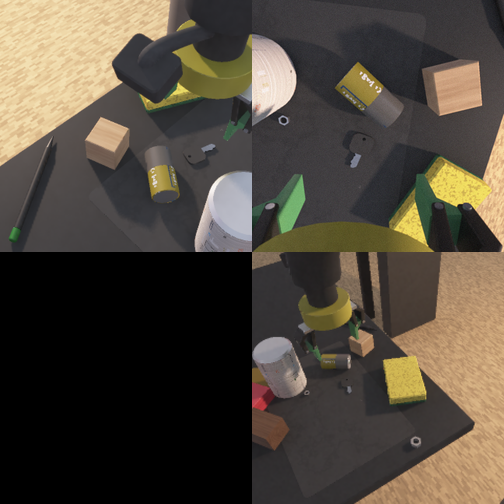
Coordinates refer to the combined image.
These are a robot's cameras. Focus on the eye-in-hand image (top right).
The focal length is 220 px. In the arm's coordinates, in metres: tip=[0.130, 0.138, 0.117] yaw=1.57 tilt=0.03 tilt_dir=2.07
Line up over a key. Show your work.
Key: pixel (360, 146)
Going straight down, the gripper lands at: (362, 137)
Error right in the picture ≈ -0.003 m
Error up in the picture ≈ -0.012 m
Picture right, in the arm's axes = (cos(yaw), sin(yaw)) = (cos(1.57), sin(1.57)) = (0.001, 1.000)
Picture up, in the arm's axes = (-sin(yaw), cos(yaw)) = (-1.000, 0.001)
Move = error right × picture right + error up × picture up = -0.003 × (0.001, 1.000) + (-0.012) × (-1.000, 0.001) = (0.012, -0.003) m
Goal = tip + move = (0.130, 0.138) + (0.012, -0.003) = (0.142, 0.135) m
Distance to move = √(0.012² + (-0.003)²) = 0.012 m
Lined up before moving (within 0.02 m)? 0.012 < 0.02, so yes
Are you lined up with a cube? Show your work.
Cube: pixel (453, 86)
Going straight down, the gripper lands at: (362, 137)
Error right in the picture ≈ 0.080 m
Error up in the picture ≈ 0.061 m
Picture right, in the arm's axes = (cos(yaw), sin(yaw)) = (cos(1.57), sin(1.57)) = (0.001, 1.000)
Picture up, in the arm's axes = (-sin(yaw), cos(yaw)) = (-1.000, 0.001)
Move = error right × picture right + error up × picture up = 0.080 × (0.001, 1.000) + 0.061 × (-1.000, 0.001) = (-0.061, 0.080) m
Goal = tip + move = (0.130, 0.138) + (-0.061, 0.080) = (0.069, 0.218) m
Distance to move = √((-0.061)² + 0.080²) = 0.101 m
Lined up (within 0.02 m)? 0.101 ≥ 0.02, so no
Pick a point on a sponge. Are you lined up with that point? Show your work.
Sponge: pixel (445, 188)
Going straight down, the gripper lands at: (362, 137)
Error right in the picture ≈ 0.092 m
Error up in the picture ≈ -0.055 m
Picture right, in the arm's axes = (cos(yaw), sin(yaw)) = (cos(1.57), sin(1.57)) = (0.001, 1.000)
Picture up, in the arm's axes = (-sin(yaw), cos(yaw)) = (-1.000, 0.001)
Move = error right × picture right + error up × picture up = 0.092 × (0.001, 1.000) + (-0.055) × (-1.000, 0.001) = (0.055, 0.092) m
Goal = tip + move = (0.130, 0.138) + (0.055, 0.092) = (0.185, 0.230) m
Distance to move = √(0.055² + 0.092²) = 0.107 m
Lined up (within 0.02 m)? 0.107 ≥ 0.02, so no
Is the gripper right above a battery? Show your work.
Battery: pixel (369, 96)
Going straight down, the gripper lands at: (362, 137)
Error right in the picture ≈ 0.008 m
Error up in the picture ≈ 0.051 m
Picture right, in the arm's axes = (cos(yaw), sin(yaw)) = (cos(1.57), sin(1.57)) = (0.001, 1.000)
Picture up, in the arm's axes = (-sin(yaw), cos(yaw)) = (-1.000, 0.001)
Move = error right × picture right + error up × picture up = 0.008 × (0.001, 1.000) + 0.051 × (-1.000, 0.001) = (-0.051, 0.008) m
Goal = tip + move = (0.130, 0.138) + (-0.051, 0.008) = (0.079, 0.146) m
Distance to move = √((-0.051)² + 0.008²) = 0.052 m
Lined up (within 0.02 m)? 0.052 ≥ 0.02, so no
